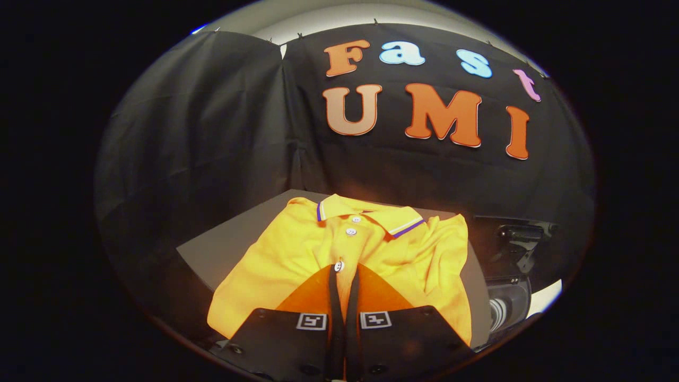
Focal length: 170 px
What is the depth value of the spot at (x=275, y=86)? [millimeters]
832 millimeters
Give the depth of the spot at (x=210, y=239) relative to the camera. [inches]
8.6 inches
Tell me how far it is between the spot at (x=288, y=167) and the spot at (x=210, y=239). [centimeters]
91.2 centimeters
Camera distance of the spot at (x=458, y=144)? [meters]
0.660 meters
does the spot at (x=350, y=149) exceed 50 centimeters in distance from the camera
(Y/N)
Y
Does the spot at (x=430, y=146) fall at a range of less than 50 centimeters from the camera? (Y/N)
N
